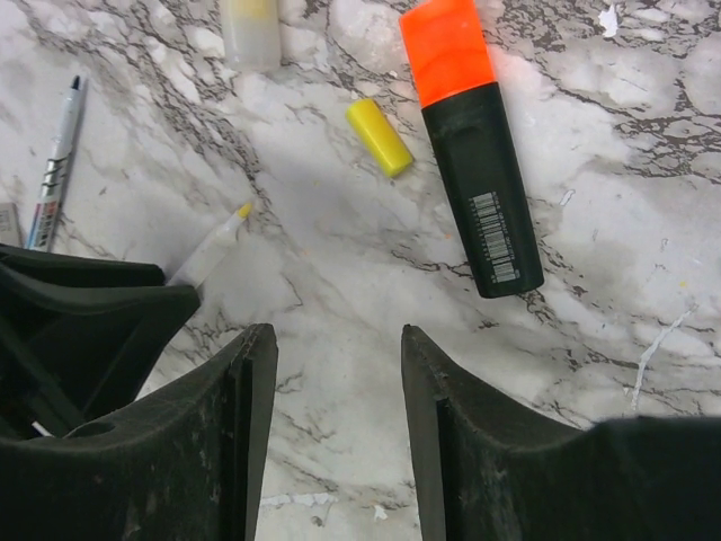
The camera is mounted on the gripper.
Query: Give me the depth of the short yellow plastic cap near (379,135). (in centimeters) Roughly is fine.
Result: 19
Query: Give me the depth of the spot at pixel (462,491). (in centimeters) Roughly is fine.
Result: 6
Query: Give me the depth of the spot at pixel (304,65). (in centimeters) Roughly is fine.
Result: 20
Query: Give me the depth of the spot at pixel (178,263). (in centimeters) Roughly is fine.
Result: 25
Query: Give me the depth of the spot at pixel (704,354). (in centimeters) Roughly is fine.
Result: 17
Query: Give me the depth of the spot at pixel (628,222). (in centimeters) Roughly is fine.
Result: 17
